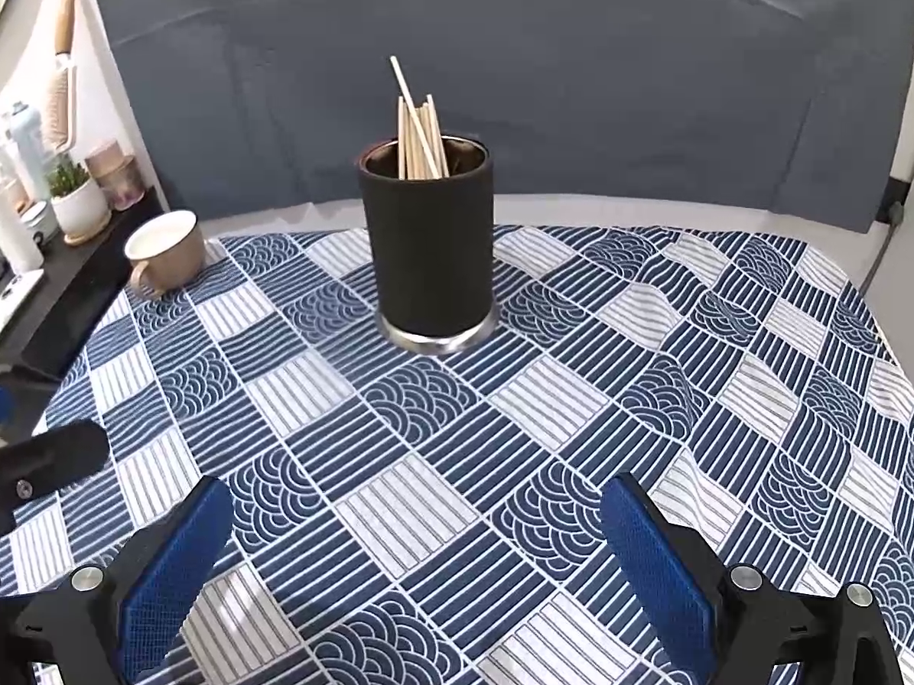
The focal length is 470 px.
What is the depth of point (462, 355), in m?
0.417
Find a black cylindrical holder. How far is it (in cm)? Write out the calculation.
Position in the image: (429, 245)
Endpoints: (371, 249), (492, 243)
Span in pixels = √((492 - 371)² + (249 - 243)²) = 121 px
Real span ≈ 9.9 cm
Depth = focal length · real span / span in pixels = 470 · 9.9 / 121 = 38.5 cm
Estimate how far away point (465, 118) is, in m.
0.520
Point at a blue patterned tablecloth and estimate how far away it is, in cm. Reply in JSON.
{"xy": [565, 423], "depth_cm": 35.5}
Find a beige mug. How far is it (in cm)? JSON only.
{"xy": [167, 249], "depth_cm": 48.3}
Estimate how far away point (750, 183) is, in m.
0.509
